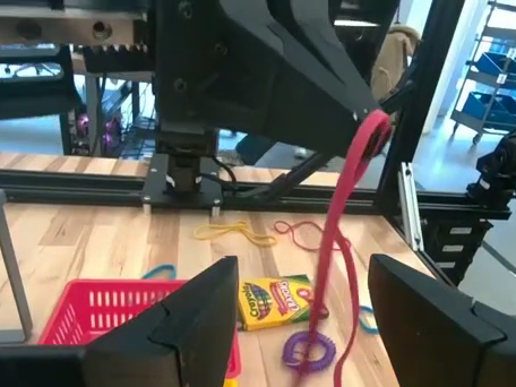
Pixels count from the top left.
To hide the part of the red basket near (100,303), which half of the photo should you cover, the left or right?
left
I want a half-size crop that includes the part of the red basket near (100,303). Which half do I discard, right or left?
right
